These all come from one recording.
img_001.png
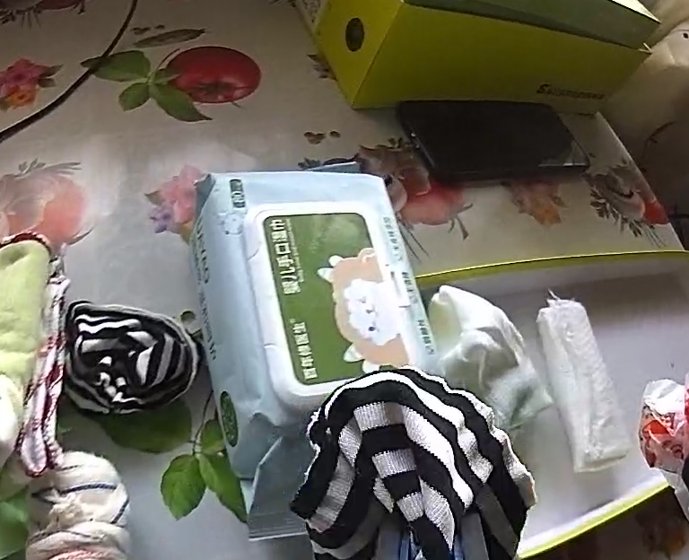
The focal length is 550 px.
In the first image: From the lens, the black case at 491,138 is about 41.1 centimetres away.
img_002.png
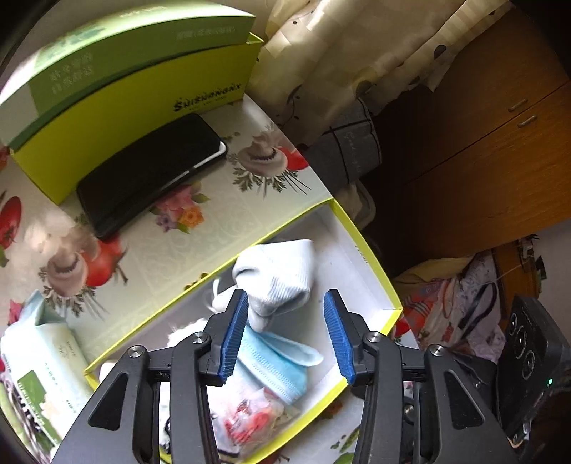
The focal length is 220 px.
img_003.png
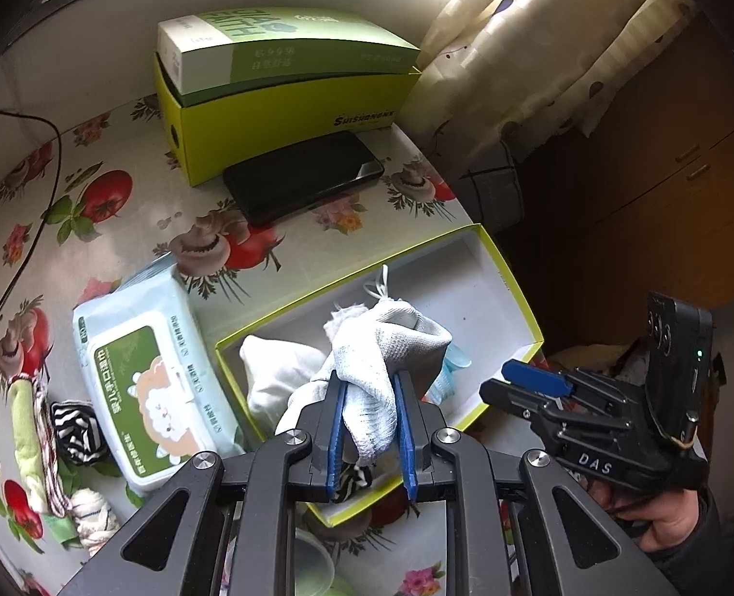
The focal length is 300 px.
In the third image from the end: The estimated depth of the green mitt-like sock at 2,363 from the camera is 18.2 centimetres.
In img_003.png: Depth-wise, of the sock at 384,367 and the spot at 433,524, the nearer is the sock at 384,367.
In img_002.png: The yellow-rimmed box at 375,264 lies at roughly 21.9 centimetres from the camera.
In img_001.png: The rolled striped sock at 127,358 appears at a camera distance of 23.9 centimetres.
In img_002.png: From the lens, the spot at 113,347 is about 11.1 centimetres away.
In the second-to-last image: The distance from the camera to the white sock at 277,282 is 14.3 centimetres.
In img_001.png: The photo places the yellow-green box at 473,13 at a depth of 33.7 centimetres.
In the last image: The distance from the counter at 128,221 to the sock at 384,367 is 27.1 centimetres.
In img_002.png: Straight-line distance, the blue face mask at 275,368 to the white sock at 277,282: 6.8 centimetres.
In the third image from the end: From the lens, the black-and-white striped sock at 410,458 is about 10.7 centimetres away.
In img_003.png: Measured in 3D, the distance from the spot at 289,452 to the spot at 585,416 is 16.5 centimetres.
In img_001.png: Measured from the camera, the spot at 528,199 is 40.2 centimetres away.
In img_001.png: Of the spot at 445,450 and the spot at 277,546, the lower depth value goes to the spot at 445,450.
